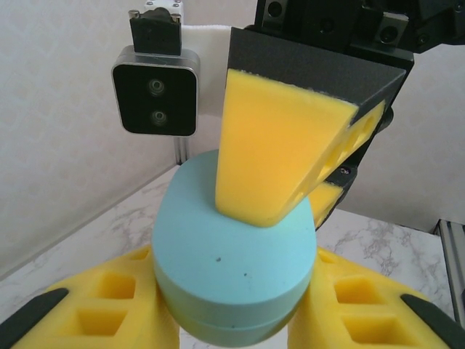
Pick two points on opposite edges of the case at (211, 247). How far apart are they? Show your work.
Actual size ≈ 3.8 cm
Edges: (156, 218), (302, 294)
Size in the image = √((302 - 156)² + (294 - 218)²) = 165 px
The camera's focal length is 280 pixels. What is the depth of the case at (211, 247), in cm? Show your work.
Distance = focal length · actual size / size in the image = 280 · 3.8 / 165 = 6.4 cm
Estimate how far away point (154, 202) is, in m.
0.711
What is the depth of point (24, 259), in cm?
54.7
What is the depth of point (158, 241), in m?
0.064
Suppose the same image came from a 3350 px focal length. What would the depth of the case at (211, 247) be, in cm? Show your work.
Distance = focal length · actual size / size in the image = 3350 · 3.8 / 165 = 77.2 cm
